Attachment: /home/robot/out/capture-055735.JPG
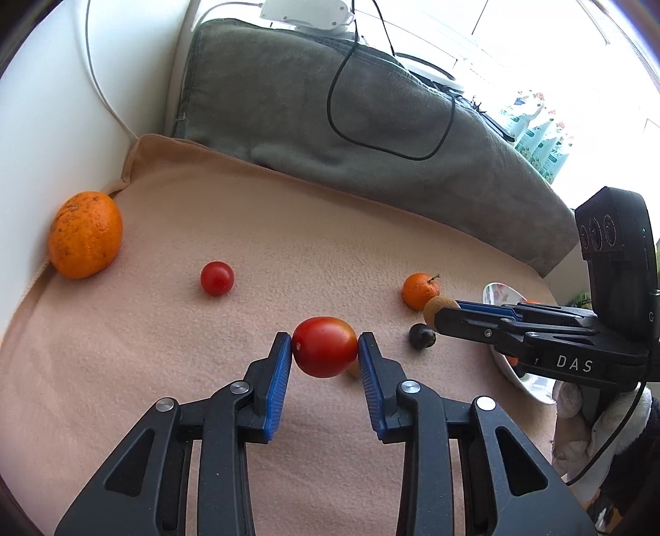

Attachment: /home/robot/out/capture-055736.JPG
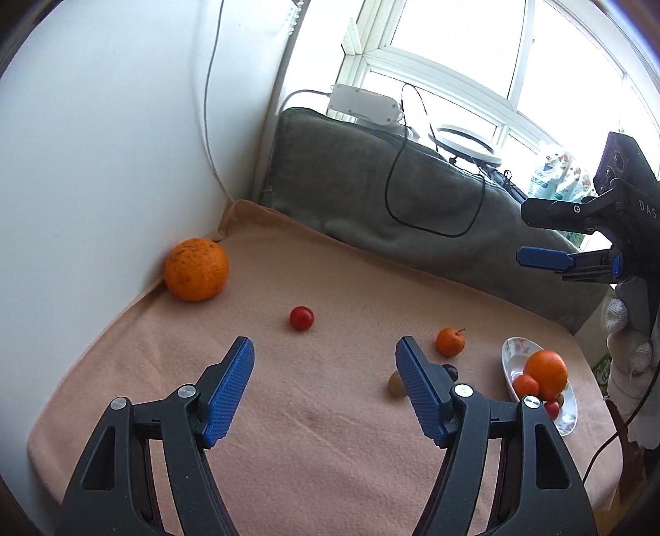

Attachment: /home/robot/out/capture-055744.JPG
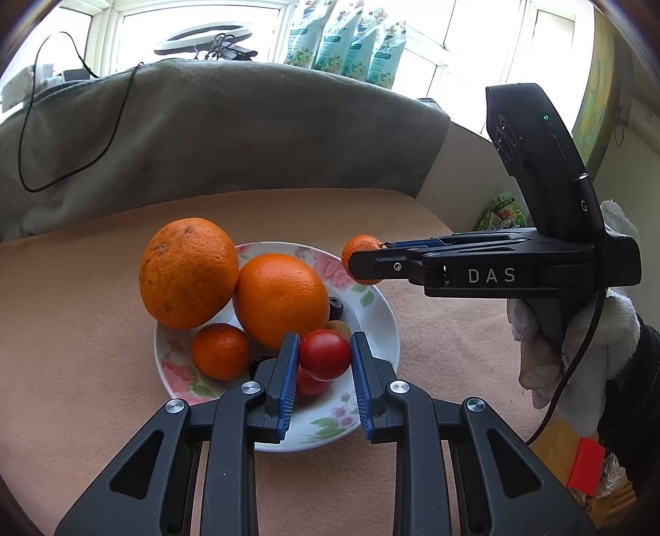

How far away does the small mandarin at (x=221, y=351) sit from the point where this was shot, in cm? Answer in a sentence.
The distance between the lens and the small mandarin at (x=221, y=351) is 14.1 centimeters.

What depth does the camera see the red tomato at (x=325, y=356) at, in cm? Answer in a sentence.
The red tomato at (x=325, y=356) has a depth from the camera of 10.9 centimeters.

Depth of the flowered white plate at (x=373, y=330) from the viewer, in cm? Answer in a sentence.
In camera coordinates, the flowered white plate at (x=373, y=330) has a depth of 19.4 centimeters.

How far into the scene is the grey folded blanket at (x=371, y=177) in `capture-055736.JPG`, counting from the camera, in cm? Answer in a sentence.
The distance from the camera to the grey folded blanket at (x=371, y=177) in `capture-055736.JPG` comes out to 35.2 centimeters.

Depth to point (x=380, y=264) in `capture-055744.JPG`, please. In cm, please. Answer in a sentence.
From where the picture was taken, point (x=380, y=264) in `capture-055744.JPG` is about 14.8 centimeters away.

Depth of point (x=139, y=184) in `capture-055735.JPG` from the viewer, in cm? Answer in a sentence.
The distance from the camera to point (x=139, y=184) in `capture-055735.JPG` is 21.4 centimeters.

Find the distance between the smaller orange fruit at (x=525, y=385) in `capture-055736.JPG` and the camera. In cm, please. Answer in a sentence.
From the look of it, the smaller orange fruit at (x=525, y=385) in `capture-055736.JPG` is 21.1 centimeters from the camera.

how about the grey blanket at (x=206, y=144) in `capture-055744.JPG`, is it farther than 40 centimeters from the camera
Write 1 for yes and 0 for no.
0

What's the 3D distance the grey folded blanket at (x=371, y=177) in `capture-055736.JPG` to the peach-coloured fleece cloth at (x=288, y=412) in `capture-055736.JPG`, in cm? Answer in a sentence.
Going straight from the grey folded blanket at (x=371, y=177) in `capture-055736.JPG` to the peach-coloured fleece cloth at (x=288, y=412) in `capture-055736.JPG` covers 32.2 centimeters.

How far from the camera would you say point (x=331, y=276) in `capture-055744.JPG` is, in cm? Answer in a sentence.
The estimated depth of point (x=331, y=276) in `capture-055744.JPG` from the camera is 22.9 centimeters.

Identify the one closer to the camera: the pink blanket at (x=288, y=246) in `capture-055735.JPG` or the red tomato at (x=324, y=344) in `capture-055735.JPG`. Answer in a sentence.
In the depth comparison of the pink blanket at (x=288, y=246) in `capture-055735.JPG` and the red tomato at (x=324, y=344) in `capture-055735.JPG`, the closer one is the red tomato.

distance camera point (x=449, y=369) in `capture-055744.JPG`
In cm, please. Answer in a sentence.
Point (x=449, y=369) in `capture-055744.JPG` sits 20.1 centimeters from the camera.

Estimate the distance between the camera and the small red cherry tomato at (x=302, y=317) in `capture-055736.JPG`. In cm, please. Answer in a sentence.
From where the picture was taken, the small red cherry tomato at (x=302, y=317) in `capture-055736.JPG` is about 25.0 centimeters away.

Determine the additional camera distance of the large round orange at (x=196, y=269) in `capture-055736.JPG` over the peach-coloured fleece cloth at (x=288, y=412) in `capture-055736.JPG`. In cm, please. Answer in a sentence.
Relative to the camera, the large round orange at (x=196, y=269) in `capture-055736.JPG` is deeper than the peach-coloured fleece cloth at (x=288, y=412) in `capture-055736.JPG` by 4.6 centimeters.

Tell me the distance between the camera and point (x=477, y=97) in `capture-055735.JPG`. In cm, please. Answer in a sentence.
Point (x=477, y=97) in `capture-055735.JPG` sits 45.0 centimeters from the camera.

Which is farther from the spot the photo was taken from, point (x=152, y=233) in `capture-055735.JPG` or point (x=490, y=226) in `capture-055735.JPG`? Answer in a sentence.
Of the two, point (x=152, y=233) in `capture-055735.JPG` and point (x=490, y=226) in `capture-055735.JPG`, the farther is point (x=490, y=226) in `capture-055735.JPG`.

